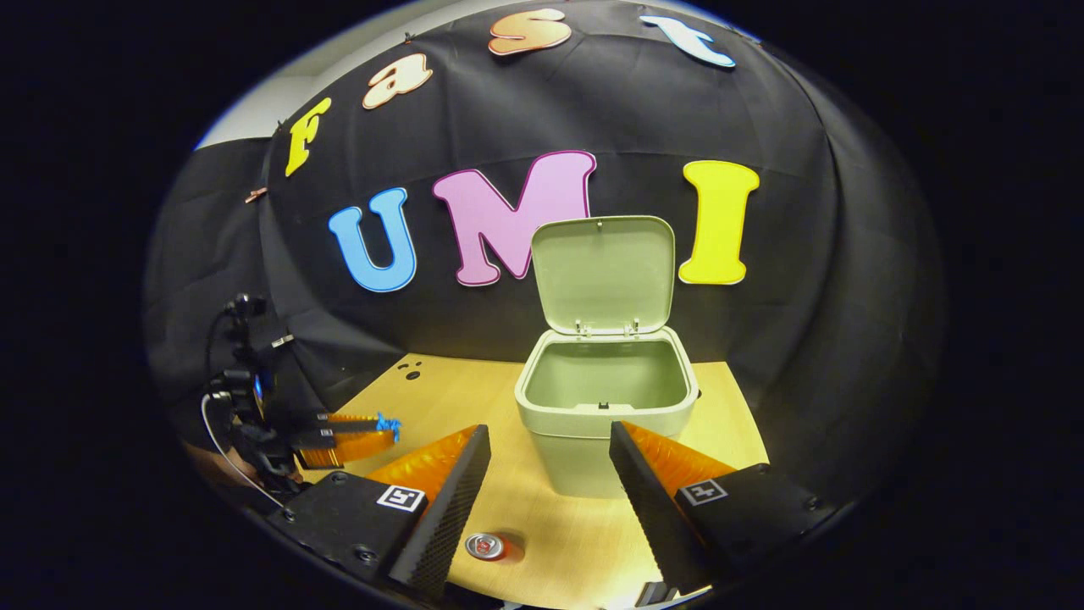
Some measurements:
The real-world distance between the lid at (600, 257) and the pale green bin at (607, 369) is approximately twenty-one centimetres.
The lid at (600, 257) has a width of nineteen centimetres.
Comparing the lid at (600, 257) with the pale green bin at (607, 369), the nearer to the camera is the lid.
